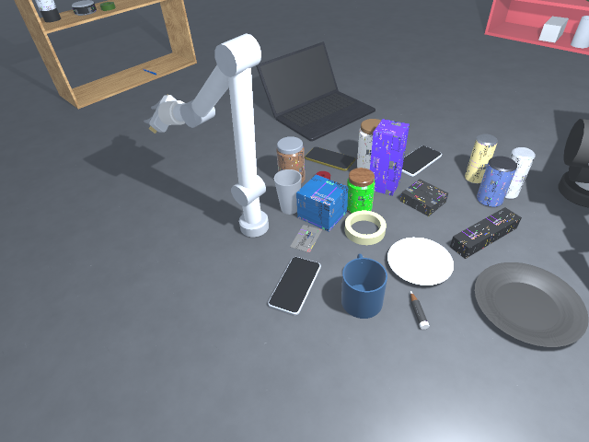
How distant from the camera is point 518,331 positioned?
2.561ft

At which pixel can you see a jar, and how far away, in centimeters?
(360, 190), 99.7 centimeters

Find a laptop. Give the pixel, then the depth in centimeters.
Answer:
(308,93), 151.5 centimeters

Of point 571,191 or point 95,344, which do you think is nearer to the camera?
point 95,344

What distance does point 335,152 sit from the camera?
1.27 m

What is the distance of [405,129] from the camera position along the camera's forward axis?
39.78 inches

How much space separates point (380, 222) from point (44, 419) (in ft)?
2.67

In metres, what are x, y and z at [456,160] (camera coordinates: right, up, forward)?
(0.495, 0.185, 1.220)

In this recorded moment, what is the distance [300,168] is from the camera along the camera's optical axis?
1.13 m

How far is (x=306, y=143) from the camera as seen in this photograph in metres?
1.34

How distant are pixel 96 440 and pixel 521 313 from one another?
0.84 m

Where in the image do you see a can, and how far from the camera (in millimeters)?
(496, 180), 1001 millimeters

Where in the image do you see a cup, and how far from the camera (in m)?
[288, 191], 1.014 m

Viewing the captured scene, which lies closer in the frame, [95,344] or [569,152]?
[95,344]

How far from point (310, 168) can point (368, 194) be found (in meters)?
0.27

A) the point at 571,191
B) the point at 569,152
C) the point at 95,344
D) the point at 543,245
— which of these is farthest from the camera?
the point at 571,191

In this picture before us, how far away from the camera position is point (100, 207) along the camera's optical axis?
114.1 centimetres

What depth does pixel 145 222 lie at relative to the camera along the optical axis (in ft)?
3.56

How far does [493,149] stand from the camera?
1057 mm

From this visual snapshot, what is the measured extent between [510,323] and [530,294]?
0.333 ft

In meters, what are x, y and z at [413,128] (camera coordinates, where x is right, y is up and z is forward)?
(0.411, 0.320, 1.369)
